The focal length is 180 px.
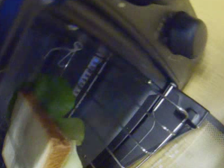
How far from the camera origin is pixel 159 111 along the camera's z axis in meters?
0.171

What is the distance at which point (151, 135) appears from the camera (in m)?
0.173

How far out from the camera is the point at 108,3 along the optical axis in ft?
0.268

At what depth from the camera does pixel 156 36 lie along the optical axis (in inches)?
4.43

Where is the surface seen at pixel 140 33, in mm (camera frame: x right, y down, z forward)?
(20, -34, 104)

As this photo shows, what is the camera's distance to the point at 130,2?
0.087m

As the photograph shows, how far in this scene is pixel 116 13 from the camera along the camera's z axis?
0.088 m

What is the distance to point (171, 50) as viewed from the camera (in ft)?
0.420

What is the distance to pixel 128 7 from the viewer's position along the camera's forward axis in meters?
0.089

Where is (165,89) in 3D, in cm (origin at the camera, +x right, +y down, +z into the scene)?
(5.2, 0.4, 16.6)

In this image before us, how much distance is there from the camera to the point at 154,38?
0.113 metres
